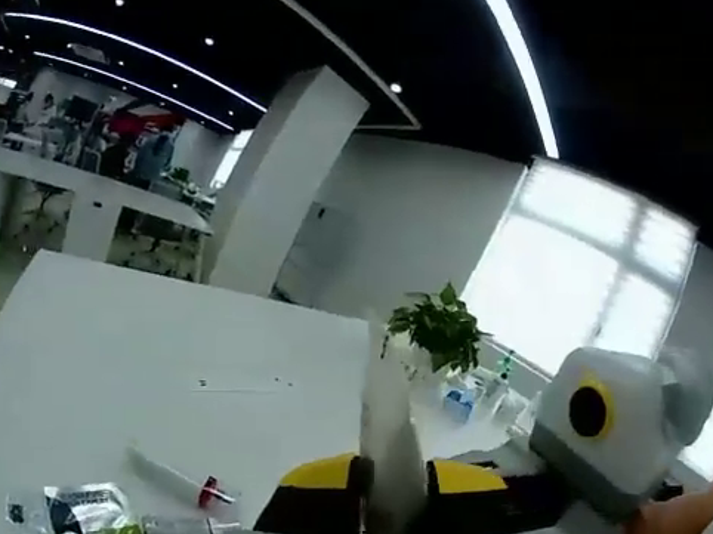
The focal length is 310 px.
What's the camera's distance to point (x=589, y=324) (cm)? 187.0 cm
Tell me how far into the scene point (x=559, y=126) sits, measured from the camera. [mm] 2058 mm
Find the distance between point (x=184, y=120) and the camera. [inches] 197.5 in
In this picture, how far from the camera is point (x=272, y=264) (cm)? 305.8 cm
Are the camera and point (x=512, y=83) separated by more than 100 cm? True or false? true
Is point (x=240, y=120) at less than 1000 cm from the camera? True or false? true
